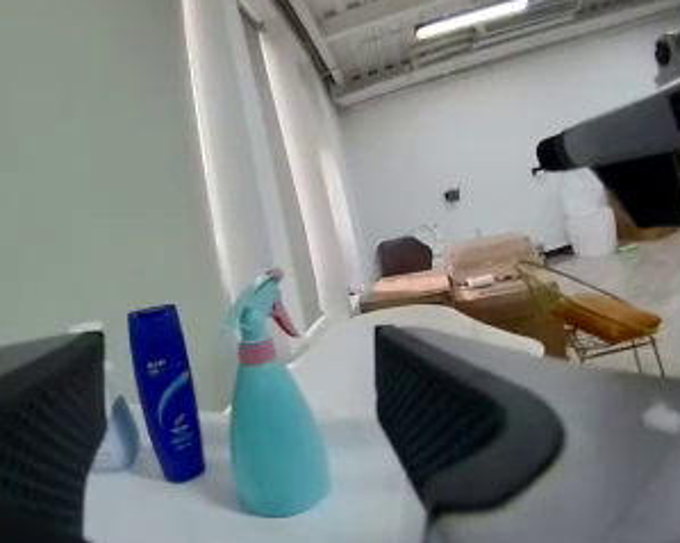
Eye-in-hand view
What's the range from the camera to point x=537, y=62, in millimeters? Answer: 3508 millimeters.
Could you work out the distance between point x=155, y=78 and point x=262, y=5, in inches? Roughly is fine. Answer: About 57 inches.
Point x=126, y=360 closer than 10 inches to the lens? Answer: Nope
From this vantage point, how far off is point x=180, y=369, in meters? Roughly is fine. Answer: Looks like 0.31 meters.
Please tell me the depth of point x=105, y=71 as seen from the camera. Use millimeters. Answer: 638 millimeters from the camera.
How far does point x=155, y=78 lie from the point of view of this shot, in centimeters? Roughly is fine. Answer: Approximately 86 centimeters.
